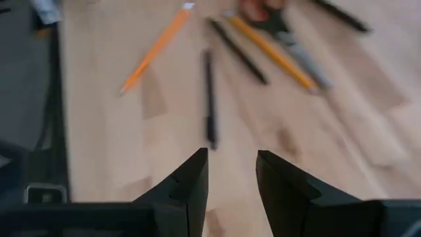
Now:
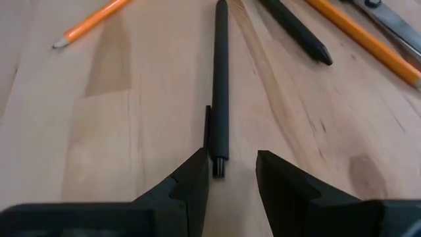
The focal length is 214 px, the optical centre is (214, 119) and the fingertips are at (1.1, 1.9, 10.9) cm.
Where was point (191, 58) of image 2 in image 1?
[195, 90]
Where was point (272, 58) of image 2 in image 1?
[238, 84]
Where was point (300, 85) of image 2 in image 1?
[254, 98]
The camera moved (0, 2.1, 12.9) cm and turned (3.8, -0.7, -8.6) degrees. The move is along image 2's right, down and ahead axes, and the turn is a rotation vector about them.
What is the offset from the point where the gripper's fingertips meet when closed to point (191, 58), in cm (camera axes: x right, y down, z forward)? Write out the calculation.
In image 1: (195, 90)
Lens distortion: small
With the camera's turn undone = (195, 90) rotated by (-3.8, 0.7, 8.6) degrees = (201, 102)
Parallax in y = 102 - 58 = 44 px
Pixels from centre = 102 - 119 = -17 px
Depth = (focal length · move down - pixels from centre · move ahead) / parallax = (214 · 2.1 - (-17) · 12.9) / 44 = (449.4 - (-219.3)) / 44 = 668.7 / 44 = 15.2 cm
Right of the camera = (x - centre x) · depth / focal length = (191 - 214) · 15.2 / 214 = -1.6 cm
Down from the camera = (y - centre y) · depth / focal length = (58 - 119) · 15.2 / 214 = -4.3 cm
Offset = (right, down, depth) - fingertips = (-1.6, -4.3, 15.2) - (1.1, 1.9, 10.9) = (-2.7, -6.2, 4.3) cm
Would the fingertips close on that exact spot? no
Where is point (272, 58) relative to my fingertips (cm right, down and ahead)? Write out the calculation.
In image 1: (238, 84)
Lens distortion: small
With the camera's turn undone = (238, 84) rotated by (-3.8, 0.7, 8.6) degrees = (244, 102)
Parallax in y = 102 - 58 = 44 px
Pixels from centre = 102 - 119 = -17 px
Depth = (focal length · move down - pixels from centre · move ahead) / parallax = (214 · 2.1 - (-17) · 12.9) / 44 = (449.4 - (-219.3)) / 44 = 668.7 / 44 = 15.2 cm
Right of the camera = (x - centre x) · depth / focal length = (272 - 214) · 15.2 / 214 = 4.1 cm
Down from the camera = (y - centre y) · depth / focal length = (58 - 119) · 15.2 / 214 = -4.3 cm
Offset = (right, down, depth) - fingertips = (4.1, -4.3, 15.2) - (1.1, 1.9, 10.9) = (3.0, -6.2, 4.3) cm
Would the fingertips close on that exact spot? no
